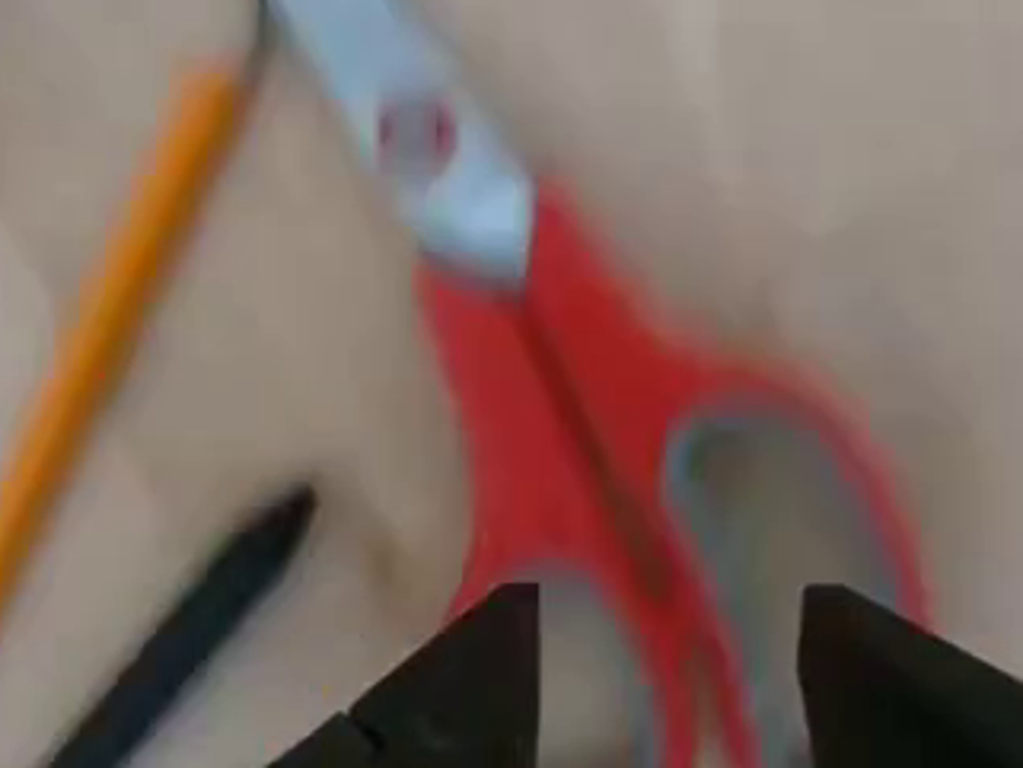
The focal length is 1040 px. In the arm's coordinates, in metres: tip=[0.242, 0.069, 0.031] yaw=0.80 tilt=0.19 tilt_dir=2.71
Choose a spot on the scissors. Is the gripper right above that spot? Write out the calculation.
Scissors: pixel (613, 521)
Spot straight below the gripper: (662, 531)
Gap right in the picture ≈ -0.006 m
Gap up in the picture ≈ 0.001 m
Picture right, in the arm's axes = (cos(yaw), sin(yaw)) = (cos(0.80), sin(0.80)) = (0.697, 0.717)
Picture up, in the arm's axes = (-sin(yaw), cos(yaw)) = (-0.717, 0.697)
Move = gap right × picture right + gap up × picture up = -0.006 × (0.697, 0.717) + 0.001 × (-0.717, 0.697) = (-0.005, -0.004) m
Target = tip + move = (0.242, 0.069) + (-0.005, -0.004) = (0.237, 0.065) m
Distance to move = √((-0.005)² + (-0.004)²) = 0.006 m
Lined up (within 0.02 m)? 0.006 < 0.02, so yes
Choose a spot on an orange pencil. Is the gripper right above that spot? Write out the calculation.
Orange pencil: pixel (58, 425)
Spot straight below the gripper: (662, 531)
Gap right in the picture ≈ -0.087 m
Gap up in the picture ≈ 0.014 m
Picture right, in the arm's axes = (cos(yaw), sin(yaw)) = (cos(0.80), sin(0.80)) = (0.697, 0.717)
Picture up, in the arm's axes = (-sin(yaw), cos(yaw)) = (-0.717, 0.697)
Move = gap right × picture right + gap up × picture up = -0.087 × (0.697, 0.717) + 0.014 × (-0.717, 0.697) = (-0.071, -0.053) m
Target = tip + move = (0.242, 0.069) + (-0.071, -0.053) = (0.171, 0.016) m
Distance to move = √((-0.071)² + (-0.053)²) = 0.089 m
Lined up (within 0.02 m)? 0.089 ≥ 0.02, so no
